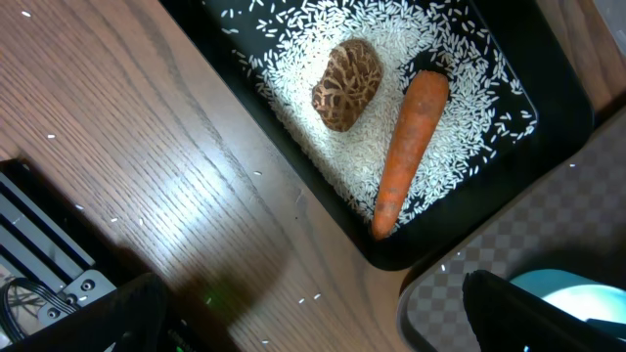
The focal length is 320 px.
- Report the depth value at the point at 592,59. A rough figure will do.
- 25 cm.
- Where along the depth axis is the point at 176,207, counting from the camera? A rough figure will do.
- 27 cm.
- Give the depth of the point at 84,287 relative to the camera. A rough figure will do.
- 25 cm.
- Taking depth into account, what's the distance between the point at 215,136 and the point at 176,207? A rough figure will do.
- 7 cm.
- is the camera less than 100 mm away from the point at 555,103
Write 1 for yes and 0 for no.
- 0
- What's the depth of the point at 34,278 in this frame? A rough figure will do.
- 25 cm.
